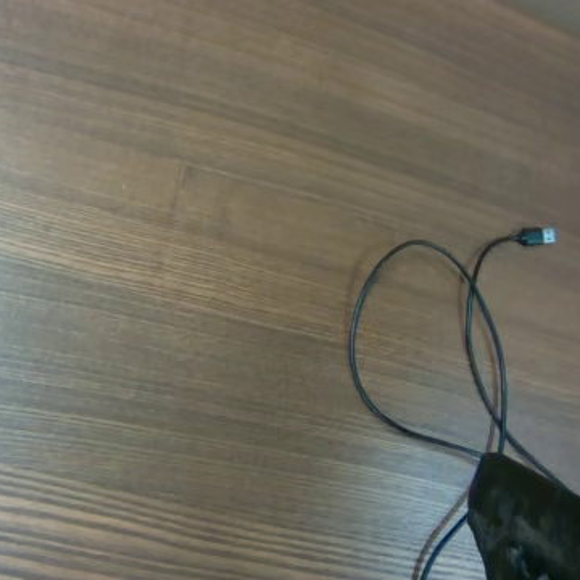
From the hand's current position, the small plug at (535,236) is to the right.
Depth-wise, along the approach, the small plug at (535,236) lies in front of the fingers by 34.7 centimetres.
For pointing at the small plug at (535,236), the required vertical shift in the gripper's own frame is down.
